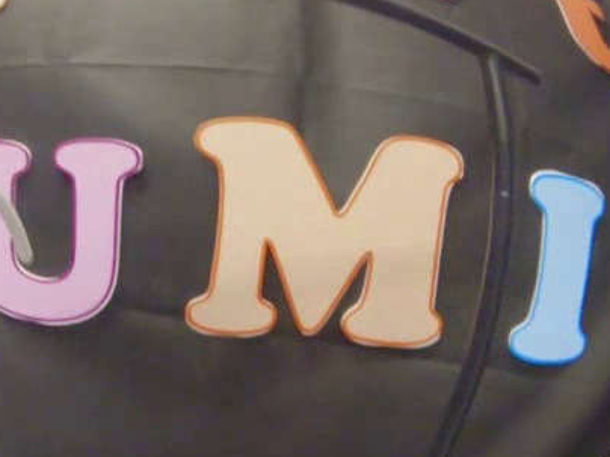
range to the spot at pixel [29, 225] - 57 centimeters
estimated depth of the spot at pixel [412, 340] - 66 centimeters
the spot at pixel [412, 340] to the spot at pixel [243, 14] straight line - 55 centimeters
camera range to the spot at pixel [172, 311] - 60 centimeters
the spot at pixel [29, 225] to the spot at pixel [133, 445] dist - 39 centimeters
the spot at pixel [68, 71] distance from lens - 60 centimeters
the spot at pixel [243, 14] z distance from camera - 64 centimeters
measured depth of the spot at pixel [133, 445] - 59 centimeters
